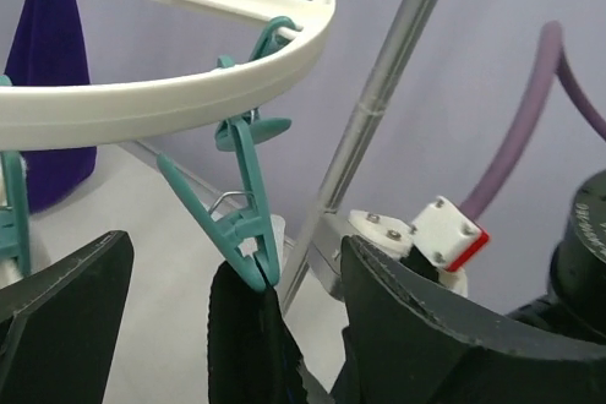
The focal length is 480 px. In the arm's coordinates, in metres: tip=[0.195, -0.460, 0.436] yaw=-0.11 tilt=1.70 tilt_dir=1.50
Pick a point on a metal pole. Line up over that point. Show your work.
Metal pole: at (400, 60)
Spot straight below the gripper: below the image
Error right in the image ≈ 0.106 m
Error up in the image ≈ 0.187 m
Image right, in the arm's axes = (cos(yaw), sin(yaw)) = (cos(-0.11), sin(-0.11)) = (0.994, -0.110)
Image up, in the arm's axes = (-sin(yaw), cos(yaw)) = (0.110, 0.994)
Move = error right × image right + error up × image up = 0.106 × (0.994, -0.110) + 0.187 × (0.110, 0.994) = (0.126, 0.174) m
New position = tip + move = (0.195, -0.460) + (0.126, 0.174) = (0.321, -0.286) m
Length of the move = √(0.126² + 0.174²) = 0.215 m
Lined up before the move (within 0.02 m)? 0.215 ≥ 0.02, so no
